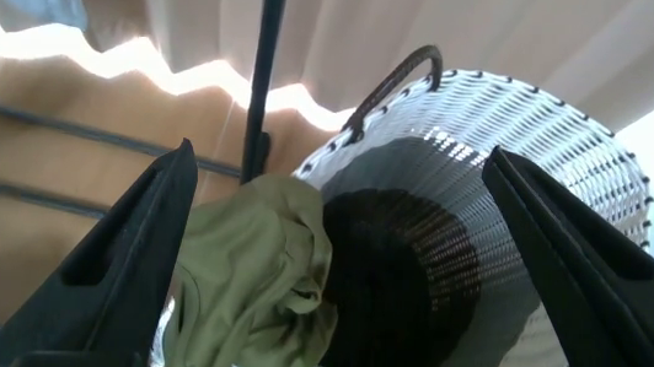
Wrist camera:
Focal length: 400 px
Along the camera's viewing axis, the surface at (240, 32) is 85 centimeters out.
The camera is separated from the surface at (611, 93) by 85 centimeters.
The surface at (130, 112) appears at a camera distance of 86 centimeters.
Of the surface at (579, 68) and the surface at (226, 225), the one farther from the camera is the surface at (579, 68).
